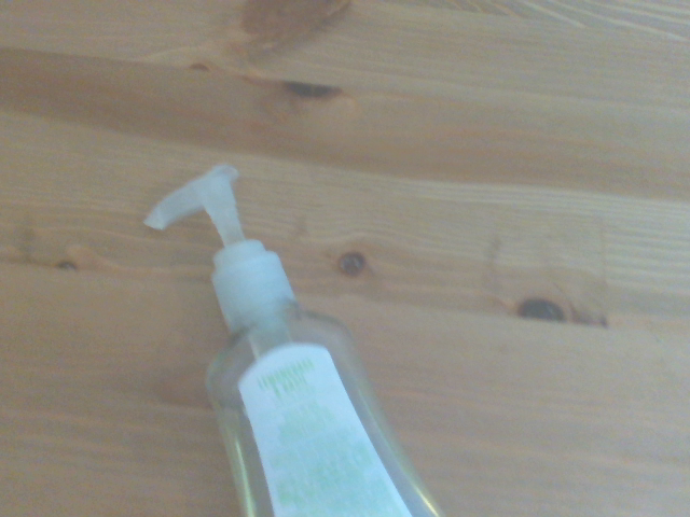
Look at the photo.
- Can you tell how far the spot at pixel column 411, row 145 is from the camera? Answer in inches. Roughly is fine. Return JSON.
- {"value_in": 11}
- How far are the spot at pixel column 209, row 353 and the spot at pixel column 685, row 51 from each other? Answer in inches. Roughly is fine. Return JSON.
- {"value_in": 10}
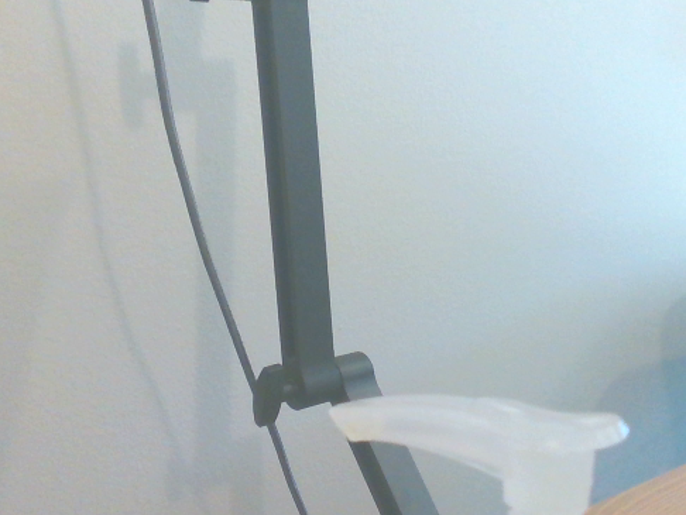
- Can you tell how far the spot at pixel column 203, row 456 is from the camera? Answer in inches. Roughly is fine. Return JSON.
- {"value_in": 26}
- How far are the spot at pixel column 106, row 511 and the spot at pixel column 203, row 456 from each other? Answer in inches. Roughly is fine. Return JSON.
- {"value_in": 3}
